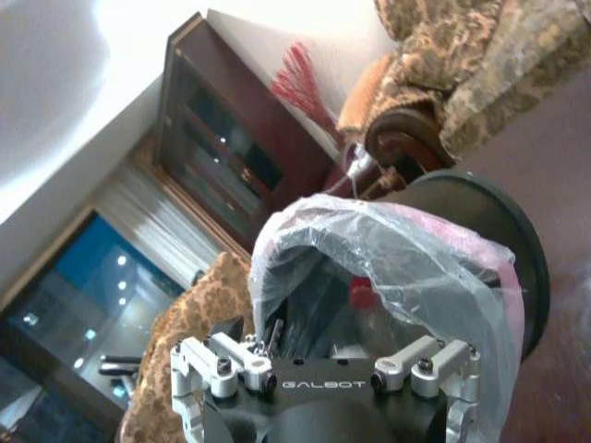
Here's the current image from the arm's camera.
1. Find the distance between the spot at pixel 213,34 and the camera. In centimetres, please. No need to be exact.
It's 269 cm away.
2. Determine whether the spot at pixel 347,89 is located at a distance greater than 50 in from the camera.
Yes
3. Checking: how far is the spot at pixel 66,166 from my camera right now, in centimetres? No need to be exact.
248 cm from the camera.
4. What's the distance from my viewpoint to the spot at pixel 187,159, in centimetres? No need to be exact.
329 cm from the camera.
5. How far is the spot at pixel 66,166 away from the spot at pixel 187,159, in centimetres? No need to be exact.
Approximately 109 cm.
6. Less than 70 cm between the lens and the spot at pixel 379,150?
No
